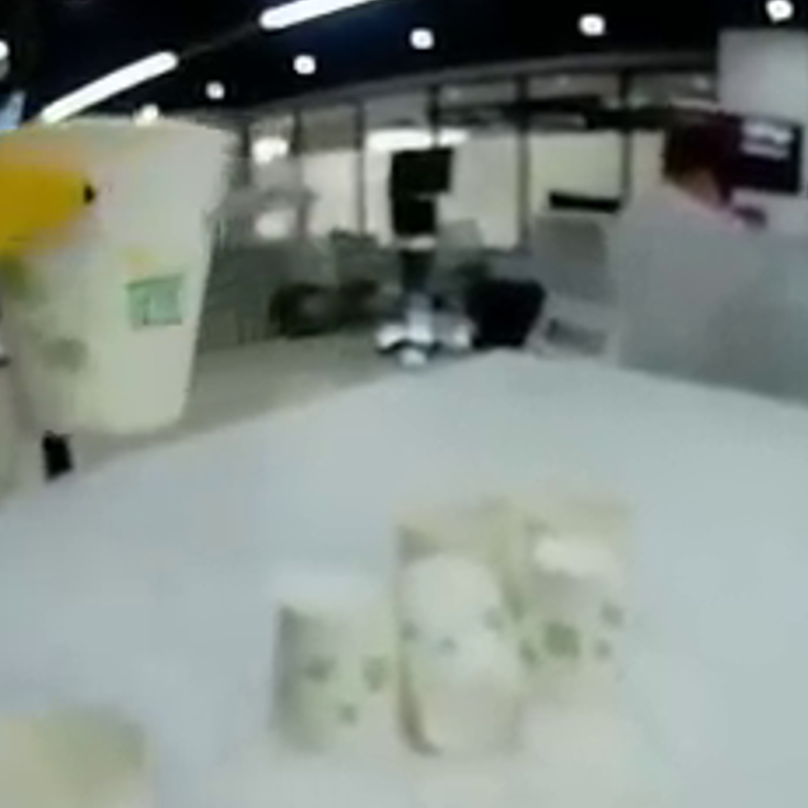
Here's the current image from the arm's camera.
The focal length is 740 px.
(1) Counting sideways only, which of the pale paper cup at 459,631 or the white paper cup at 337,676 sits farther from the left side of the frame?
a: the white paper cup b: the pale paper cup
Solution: b: the pale paper cup
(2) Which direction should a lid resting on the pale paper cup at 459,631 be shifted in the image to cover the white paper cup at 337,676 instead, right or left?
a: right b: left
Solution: b: left
